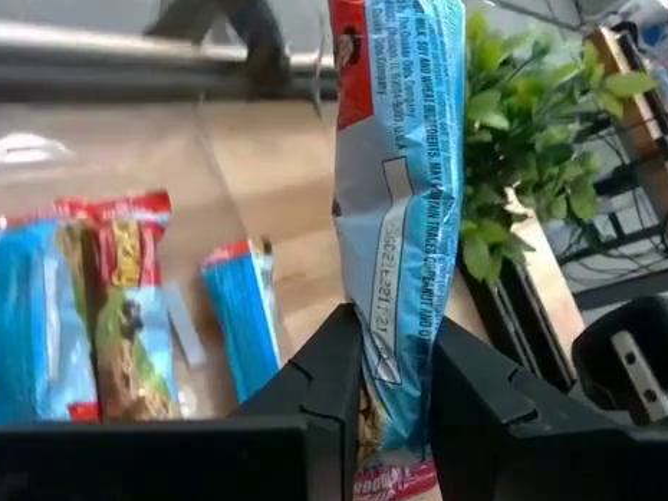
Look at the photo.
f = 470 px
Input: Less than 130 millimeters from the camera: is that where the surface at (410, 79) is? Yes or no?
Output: yes
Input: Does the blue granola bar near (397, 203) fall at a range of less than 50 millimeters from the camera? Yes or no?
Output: no
